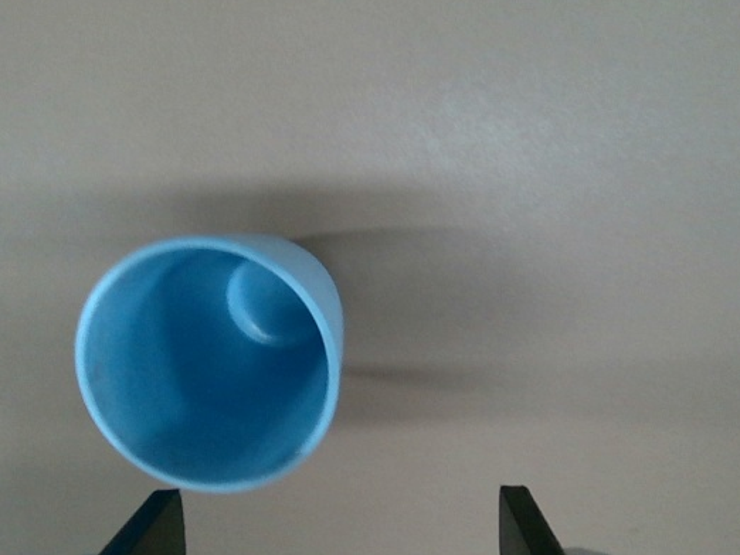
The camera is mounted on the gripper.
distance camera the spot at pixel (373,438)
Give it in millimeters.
Maybe 274 millimeters.
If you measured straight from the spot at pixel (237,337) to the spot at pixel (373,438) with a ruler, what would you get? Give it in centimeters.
Straight line: 8.4 centimeters.
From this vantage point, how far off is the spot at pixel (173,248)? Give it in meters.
0.166 meters.
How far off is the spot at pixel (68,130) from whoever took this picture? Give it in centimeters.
Somewhere near 25.7 centimeters.
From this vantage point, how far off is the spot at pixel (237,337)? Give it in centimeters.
Its depth is about 26.4 centimeters.
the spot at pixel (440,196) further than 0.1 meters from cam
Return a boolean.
True
